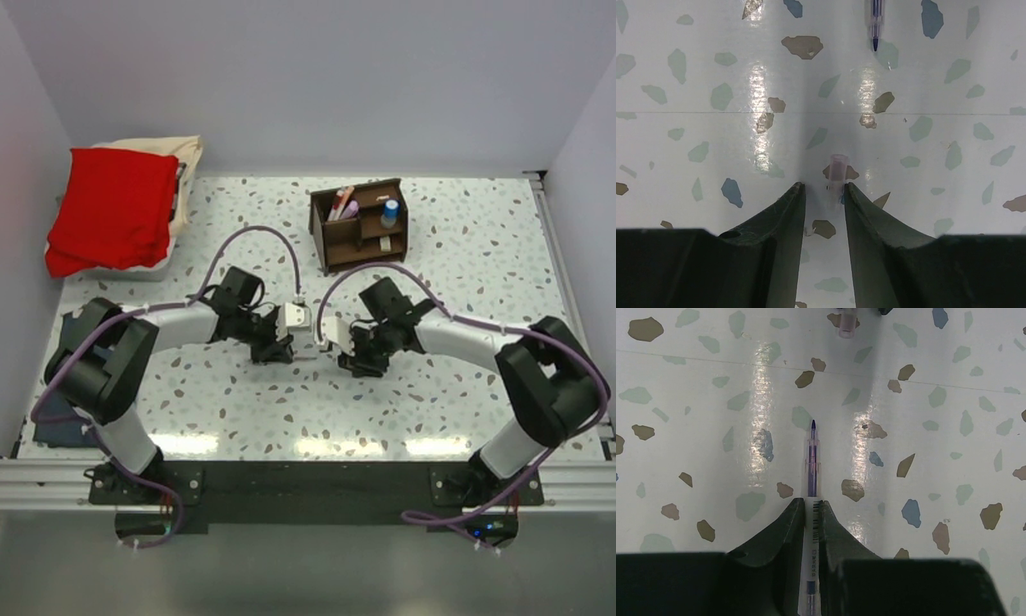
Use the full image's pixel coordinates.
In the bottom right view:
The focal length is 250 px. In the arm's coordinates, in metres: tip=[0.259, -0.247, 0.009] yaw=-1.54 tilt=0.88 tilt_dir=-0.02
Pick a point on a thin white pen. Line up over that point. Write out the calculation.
Thin white pen: pixel (811, 458)
Spot straight below the gripper: (811, 504)
Error right in the image: about 0.001 m
Error up in the image: about 0.027 m
Image right, in the arm's axes = (cos(yaw), sin(yaw)) = (cos(-1.54), sin(-1.54)) = (0.031, -1.000)
Image up, in the arm's axes = (-sin(yaw), cos(yaw)) = (1.000, 0.031)
Move = error right * image right + error up * image up = 0.001 * (0.031, -1.000) + 0.027 * (1.000, 0.031) = (0.027, 0.000) m
New position = tip + move = (0.259, -0.247) + (0.027, 0.000) = (0.286, -0.247) m
Distance to move = sqrt(0.027^2 + 0.000^2) = 0.027 m
Lined up before the move (within 0.02 m)? 0.027 >= 0.02, so no
